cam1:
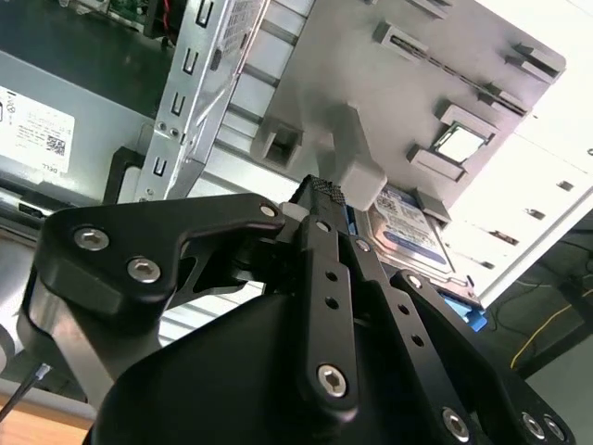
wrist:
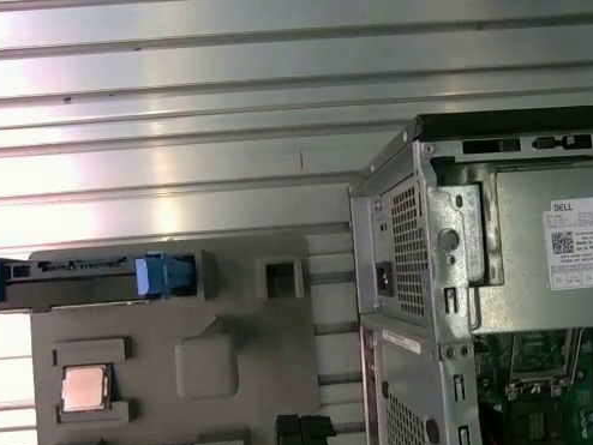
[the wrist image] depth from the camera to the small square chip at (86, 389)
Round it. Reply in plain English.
About 0.35m.
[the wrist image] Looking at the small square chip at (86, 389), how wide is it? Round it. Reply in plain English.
My estimate is 0.03m.
